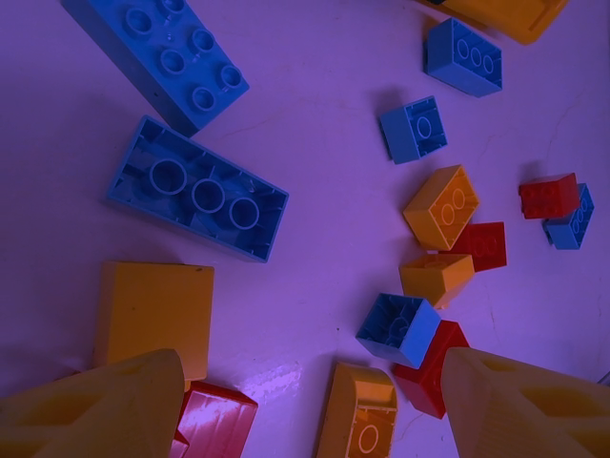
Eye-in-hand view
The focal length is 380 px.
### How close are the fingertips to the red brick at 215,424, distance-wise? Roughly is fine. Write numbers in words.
seventy-five millimetres

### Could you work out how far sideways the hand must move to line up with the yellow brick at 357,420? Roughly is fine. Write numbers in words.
right twenty-three millimetres

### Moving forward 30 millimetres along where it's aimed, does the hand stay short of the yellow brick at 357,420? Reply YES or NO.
YES

